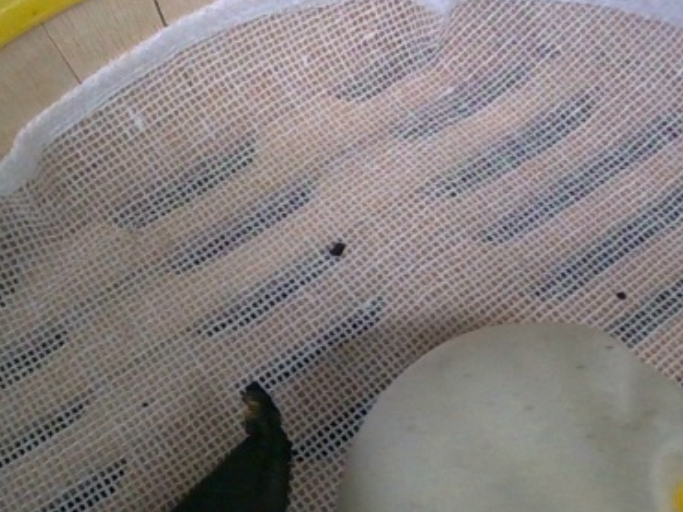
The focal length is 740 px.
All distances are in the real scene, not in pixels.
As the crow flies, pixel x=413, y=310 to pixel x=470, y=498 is 55 millimeters.
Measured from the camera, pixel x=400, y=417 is 83 millimeters away.
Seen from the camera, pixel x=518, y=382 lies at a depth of 81 millimeters.
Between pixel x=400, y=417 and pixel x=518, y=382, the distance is 14 millimeters.
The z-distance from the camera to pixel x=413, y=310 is 127 millimeters.
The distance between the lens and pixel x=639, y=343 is 120 millimeters.
